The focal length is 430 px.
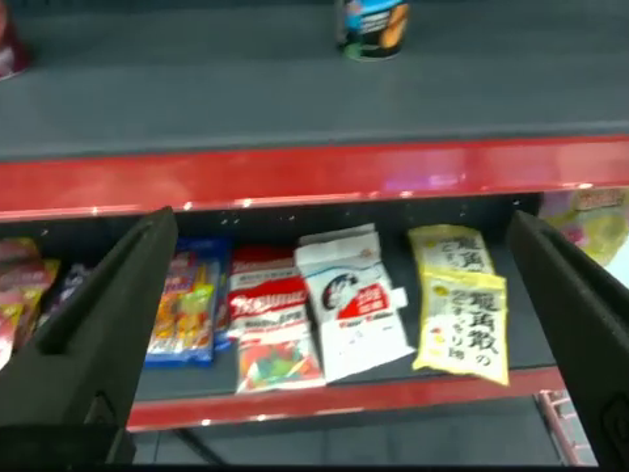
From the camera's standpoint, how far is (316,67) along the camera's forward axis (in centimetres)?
40.2

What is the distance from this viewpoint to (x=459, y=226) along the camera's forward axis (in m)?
0.809

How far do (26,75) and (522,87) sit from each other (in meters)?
0.450

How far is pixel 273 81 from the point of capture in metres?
0.384

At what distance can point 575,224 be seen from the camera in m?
0.713

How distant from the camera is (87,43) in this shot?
1.490 feet

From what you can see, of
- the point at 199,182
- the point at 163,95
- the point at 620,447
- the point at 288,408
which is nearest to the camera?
the point at 620,447

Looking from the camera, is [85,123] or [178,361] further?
[178,361]

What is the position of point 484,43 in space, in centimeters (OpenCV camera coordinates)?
(17.1, -19.3, 43.4)

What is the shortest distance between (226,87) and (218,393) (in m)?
0.426

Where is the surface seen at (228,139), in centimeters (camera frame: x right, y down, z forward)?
(-6.2, -7.0, 31.4)

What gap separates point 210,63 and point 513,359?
579mm

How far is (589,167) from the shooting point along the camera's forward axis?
330mm

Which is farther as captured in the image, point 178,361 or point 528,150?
point 178,361

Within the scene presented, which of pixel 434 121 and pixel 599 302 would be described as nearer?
pixel 599 302

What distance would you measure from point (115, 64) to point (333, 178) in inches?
10.23

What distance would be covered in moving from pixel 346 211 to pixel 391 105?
433 millimetres

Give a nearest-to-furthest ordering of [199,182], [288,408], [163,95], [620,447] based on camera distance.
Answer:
[620,447] < [199,182] < [163,95] < [288,408]

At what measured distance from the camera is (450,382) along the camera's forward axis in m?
0.620

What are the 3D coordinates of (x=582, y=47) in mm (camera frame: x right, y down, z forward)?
(267, -187, 429)

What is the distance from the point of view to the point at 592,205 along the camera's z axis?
700mm

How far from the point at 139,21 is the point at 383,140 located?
358mm

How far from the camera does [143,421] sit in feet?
2.013
